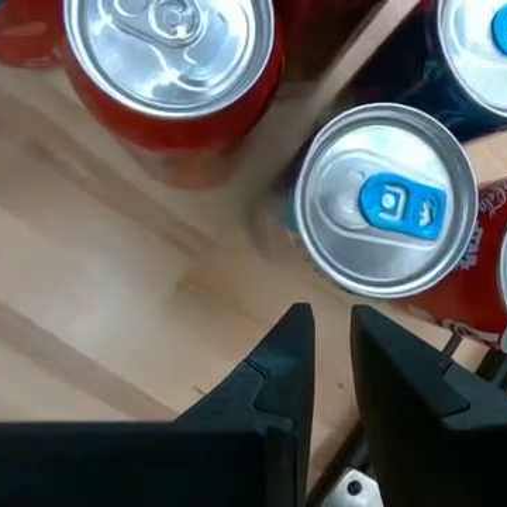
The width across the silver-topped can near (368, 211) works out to 5cm.
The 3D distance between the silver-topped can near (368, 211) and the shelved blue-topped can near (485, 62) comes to 6cm.
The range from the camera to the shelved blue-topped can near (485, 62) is 13cm.
